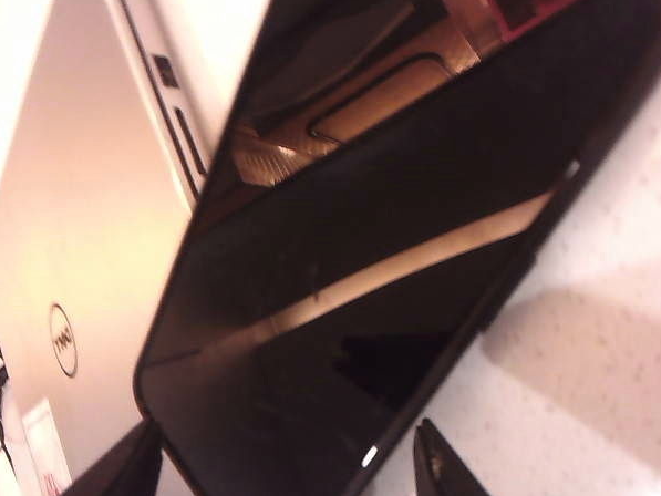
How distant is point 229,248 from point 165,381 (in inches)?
2.16

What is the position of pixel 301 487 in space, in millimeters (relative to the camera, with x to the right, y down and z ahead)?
(-7, 61, 130)

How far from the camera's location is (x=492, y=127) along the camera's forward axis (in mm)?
94

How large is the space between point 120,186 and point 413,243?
0.427ft

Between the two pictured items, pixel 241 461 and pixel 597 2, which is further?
pixel 241 461

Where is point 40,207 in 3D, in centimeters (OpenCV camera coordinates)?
(-14.9, -2.1, 26.3)

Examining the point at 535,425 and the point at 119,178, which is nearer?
the point at 535,425

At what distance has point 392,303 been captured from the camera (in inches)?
4.36

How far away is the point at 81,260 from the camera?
234 mm

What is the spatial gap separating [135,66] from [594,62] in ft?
0.476

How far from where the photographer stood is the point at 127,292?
203 mm

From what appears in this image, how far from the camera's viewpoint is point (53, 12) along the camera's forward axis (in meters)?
0.208

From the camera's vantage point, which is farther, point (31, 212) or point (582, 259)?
point (31, 212)

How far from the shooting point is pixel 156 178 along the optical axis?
0.559 feet

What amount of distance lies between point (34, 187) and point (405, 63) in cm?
23.1

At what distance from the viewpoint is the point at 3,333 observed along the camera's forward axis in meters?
0.371

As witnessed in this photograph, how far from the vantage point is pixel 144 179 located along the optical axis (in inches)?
6.94

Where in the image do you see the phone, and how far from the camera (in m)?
(399,256), 0.109 m
